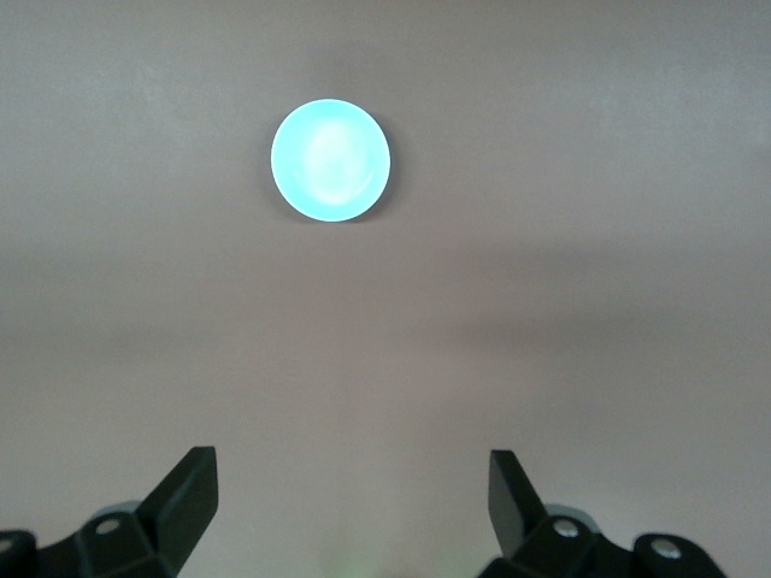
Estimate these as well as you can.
Say the depth of the light blue bowl.
[A] 0.967 m
[B] 0.140 m
[C] 0.267 m
[D] 0.508 m
Answer: D
I'm about to grab the light blue bowl. How wide is it?
[A] 0.122 m
[B] 0.664 m
[C] 0.215 m
[D] 0.378 m
Answer: A
